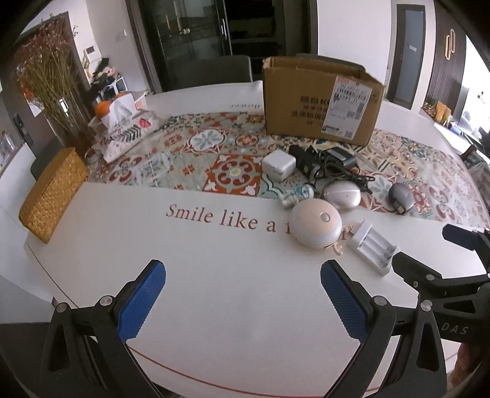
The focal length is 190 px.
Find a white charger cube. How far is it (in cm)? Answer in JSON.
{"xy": [279, 167], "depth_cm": 28.2}
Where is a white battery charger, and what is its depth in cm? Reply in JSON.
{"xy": [374, 246], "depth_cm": 21.3}
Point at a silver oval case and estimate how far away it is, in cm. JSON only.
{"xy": [341, 194], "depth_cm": 24.1}
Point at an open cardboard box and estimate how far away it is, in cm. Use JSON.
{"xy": [322, 98], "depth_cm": 28.0}
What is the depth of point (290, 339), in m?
0.169
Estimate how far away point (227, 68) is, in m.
0.658
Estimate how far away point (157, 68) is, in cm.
135.8
